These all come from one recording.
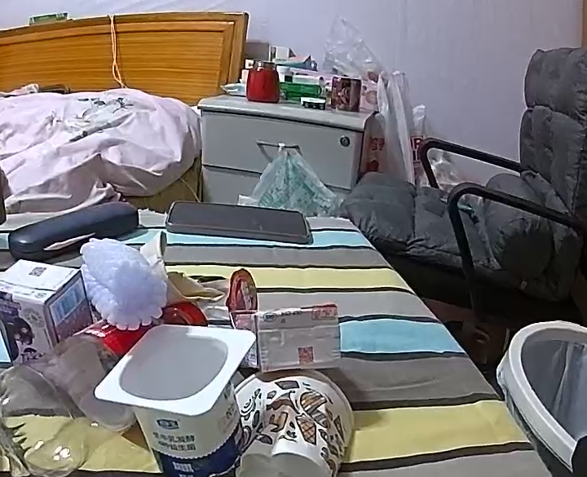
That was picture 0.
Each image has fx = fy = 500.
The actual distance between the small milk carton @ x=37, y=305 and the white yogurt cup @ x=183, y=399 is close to 109 millimetres.
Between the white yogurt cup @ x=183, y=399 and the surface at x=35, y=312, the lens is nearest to the white yogurt cup @ x=183, y=399.
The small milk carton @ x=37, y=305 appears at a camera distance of 245 millimetres.
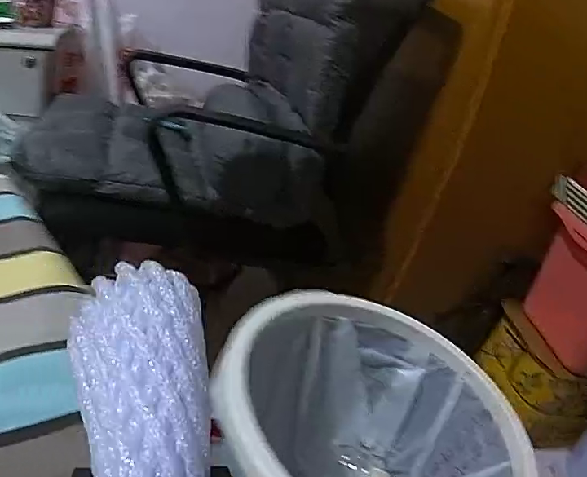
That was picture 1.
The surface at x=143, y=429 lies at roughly 100 millimetres from the camera.
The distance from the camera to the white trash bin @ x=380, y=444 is 429 millimetres.
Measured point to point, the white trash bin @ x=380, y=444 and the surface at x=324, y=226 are 412 millimetres apart.
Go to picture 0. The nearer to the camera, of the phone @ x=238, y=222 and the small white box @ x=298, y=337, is the small white box.
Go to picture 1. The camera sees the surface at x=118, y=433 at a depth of 99 millimetres.
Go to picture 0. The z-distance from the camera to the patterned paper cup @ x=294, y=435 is 223 millimetres.
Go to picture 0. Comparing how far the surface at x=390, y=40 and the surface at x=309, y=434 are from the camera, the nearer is the surface at x=309, y=434.
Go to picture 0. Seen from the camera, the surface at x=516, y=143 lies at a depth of 1423 millimetres.
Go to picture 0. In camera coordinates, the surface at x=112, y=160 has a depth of 1017 millimetres.
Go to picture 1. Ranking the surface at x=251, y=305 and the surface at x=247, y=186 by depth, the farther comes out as the surface at x=251, y=305.
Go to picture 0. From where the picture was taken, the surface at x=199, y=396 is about 198 millimetres away.
